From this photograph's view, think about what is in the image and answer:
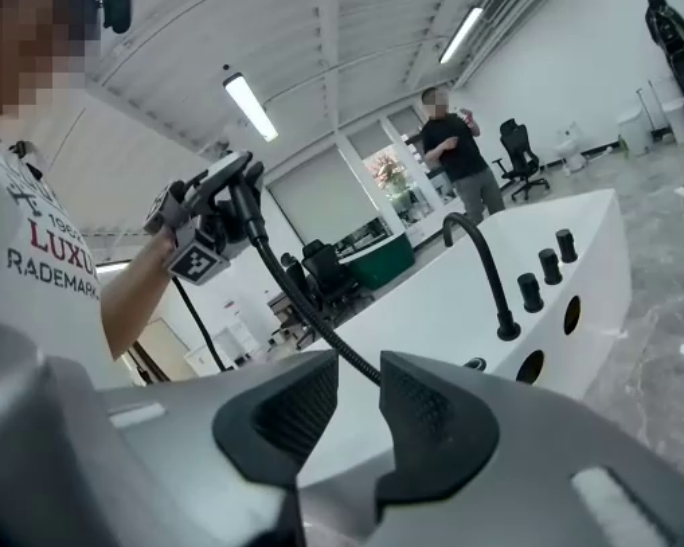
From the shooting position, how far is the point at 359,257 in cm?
292.8

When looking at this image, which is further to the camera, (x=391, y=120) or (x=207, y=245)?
(x=391, y=120)

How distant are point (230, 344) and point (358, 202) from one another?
148.90 inches

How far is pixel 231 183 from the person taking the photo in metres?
0.246

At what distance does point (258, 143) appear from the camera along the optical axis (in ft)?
8.755

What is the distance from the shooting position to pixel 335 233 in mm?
3811

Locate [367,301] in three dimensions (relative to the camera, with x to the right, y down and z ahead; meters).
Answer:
(0.360, 0.405, 2.849)

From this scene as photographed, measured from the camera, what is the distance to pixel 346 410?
1.665ft

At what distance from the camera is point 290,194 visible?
3.673m

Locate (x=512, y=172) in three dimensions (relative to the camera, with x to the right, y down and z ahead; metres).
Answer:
(2.564, -1.483, 2.200)

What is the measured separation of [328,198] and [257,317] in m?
2.721

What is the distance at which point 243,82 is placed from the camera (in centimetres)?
122.7

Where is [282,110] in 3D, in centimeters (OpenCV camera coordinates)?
(-87.9, -224.2, 227.2)

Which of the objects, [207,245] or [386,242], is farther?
[386,242]

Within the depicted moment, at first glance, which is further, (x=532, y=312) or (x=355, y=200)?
(x=355, y=200)

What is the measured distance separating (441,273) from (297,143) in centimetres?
352.5

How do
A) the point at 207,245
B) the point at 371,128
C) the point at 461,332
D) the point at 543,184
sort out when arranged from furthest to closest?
the point at 371,128 > the point at 543,184 > the point at 461,332 > the point at 207,245

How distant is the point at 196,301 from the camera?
3841 millimetres

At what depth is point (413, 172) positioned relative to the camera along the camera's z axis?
3.494m

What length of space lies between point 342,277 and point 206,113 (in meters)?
2.701

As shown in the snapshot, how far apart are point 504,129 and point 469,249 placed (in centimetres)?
259.7

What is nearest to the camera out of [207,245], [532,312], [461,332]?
[207,245]

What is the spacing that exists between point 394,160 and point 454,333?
390.2 cm
